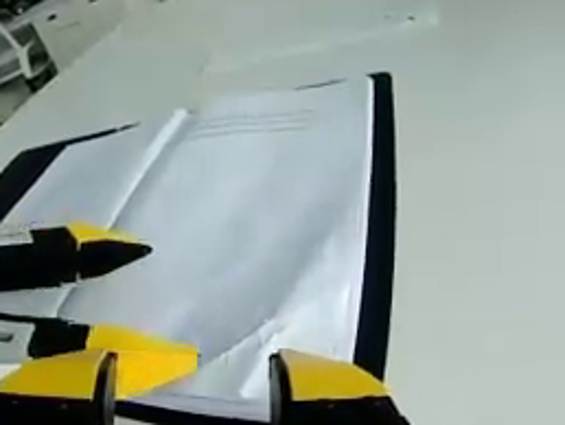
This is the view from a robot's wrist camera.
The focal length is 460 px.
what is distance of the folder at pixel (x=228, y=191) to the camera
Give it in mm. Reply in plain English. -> Estimated at 320 mm.
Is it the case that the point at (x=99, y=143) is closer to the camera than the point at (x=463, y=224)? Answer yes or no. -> No
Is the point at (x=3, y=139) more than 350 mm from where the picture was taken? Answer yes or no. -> Yes
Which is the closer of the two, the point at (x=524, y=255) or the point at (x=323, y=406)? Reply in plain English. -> It looks like the point at (x=323, y=406) is nearer.
